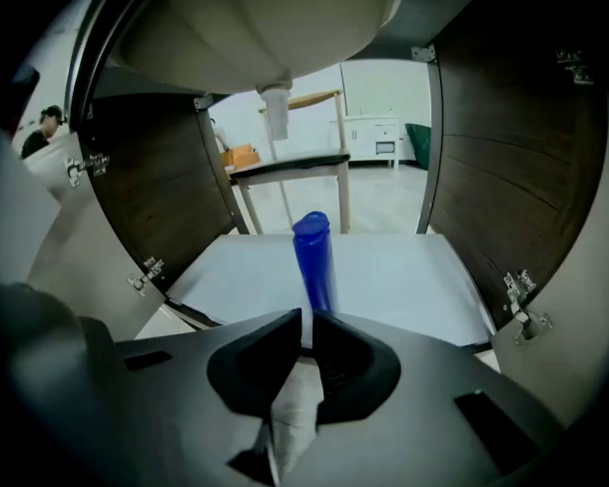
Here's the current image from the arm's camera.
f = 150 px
Operator: From where this photo was taken, how far away is the white cabinet floor at <418, 275> in centimetres? Tell me briefly.
Robot: The white cabinet floor at <418, 275> sits about 24.7 centimeters away.
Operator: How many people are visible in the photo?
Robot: There is one person visible, at the left side.
Operator: In terms of depth, which comes first from the camera: point <412, 138> or the drain pipe at <276, 114>? Tell me briefly.
Robot: Should be the drain pipe at <276, 114>.
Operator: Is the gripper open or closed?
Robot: The gripper appears to be closed, with its two black fingertips nearly together.
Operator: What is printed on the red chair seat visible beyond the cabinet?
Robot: The chair seat is black, not red.
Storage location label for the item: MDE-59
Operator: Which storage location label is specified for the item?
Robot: MDE-59
